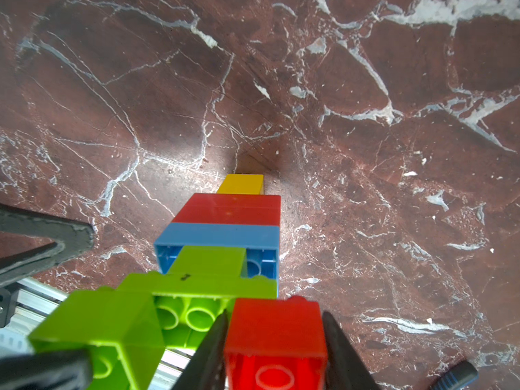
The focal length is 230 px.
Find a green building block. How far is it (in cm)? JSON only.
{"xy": [106, 321], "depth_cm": 7.8}
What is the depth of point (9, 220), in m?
0.11
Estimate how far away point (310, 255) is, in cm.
23.9
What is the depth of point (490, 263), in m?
0.24
